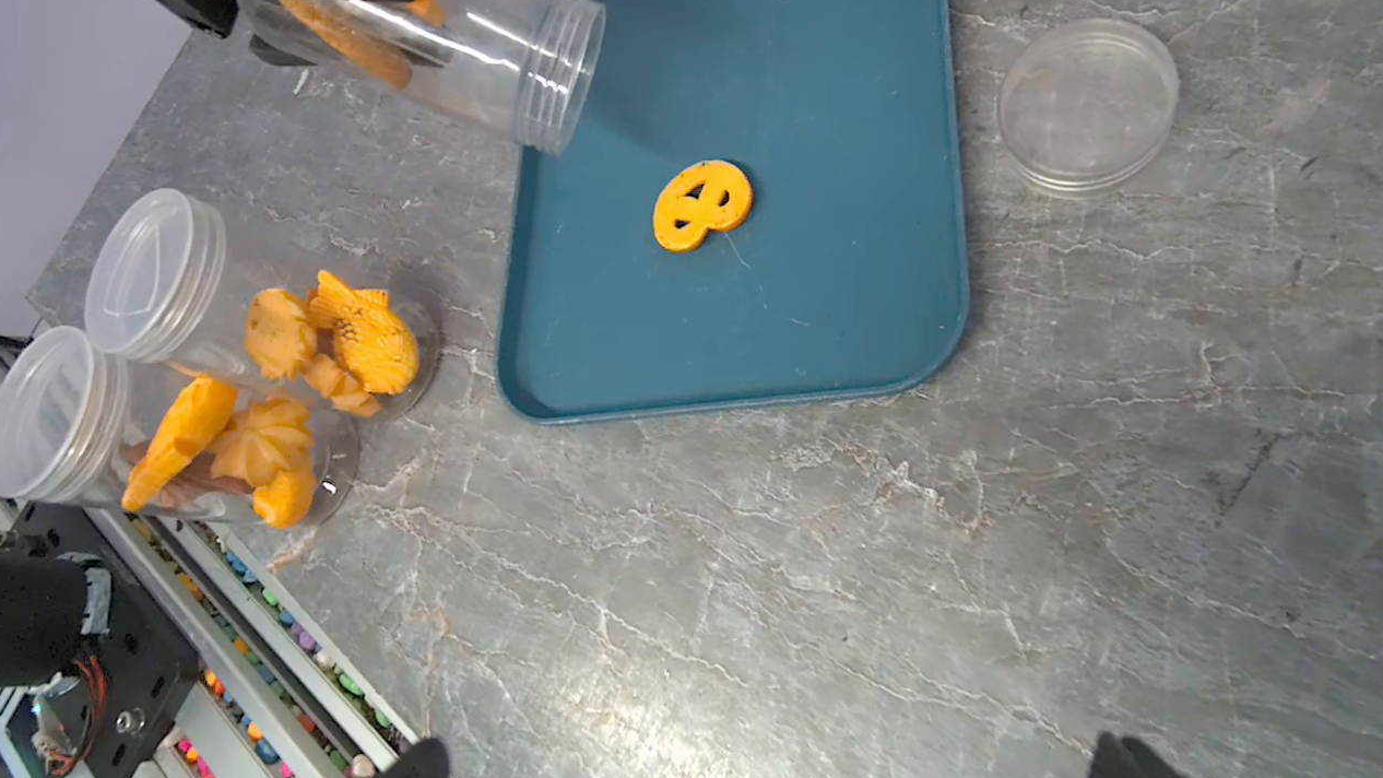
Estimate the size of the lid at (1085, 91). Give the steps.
Physical size ≈ 6.7 cm
Opposite edges: (1069, 25), (1109, 186)
Size in the image = √((1109 − 1069)² + (186 − 25)²) = 166 px
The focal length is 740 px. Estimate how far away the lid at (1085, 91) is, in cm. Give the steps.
Distance from the camera = focal length × physical size ÷ size in the image = 740 × 6.7 ÷ 166 = 29.9 cm
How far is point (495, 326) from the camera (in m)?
0.375
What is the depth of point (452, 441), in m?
0.364
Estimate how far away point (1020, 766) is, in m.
0.241
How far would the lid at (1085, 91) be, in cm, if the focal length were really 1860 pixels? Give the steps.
Distance from the camera = focal length × physical size ÷ size in the image = 1860 × 6.7 ÷ 166 = 75.1 cm
